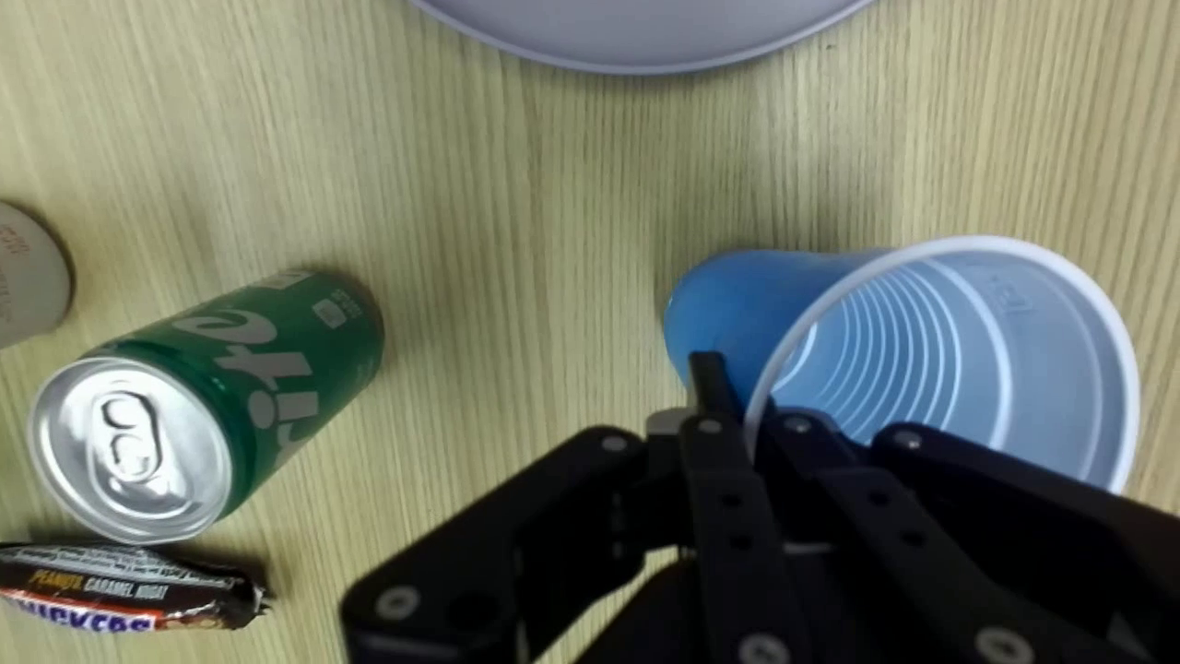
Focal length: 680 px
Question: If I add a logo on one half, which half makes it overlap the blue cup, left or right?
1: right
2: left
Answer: 1: right

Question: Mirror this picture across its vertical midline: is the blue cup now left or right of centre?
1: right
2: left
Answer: 2: left

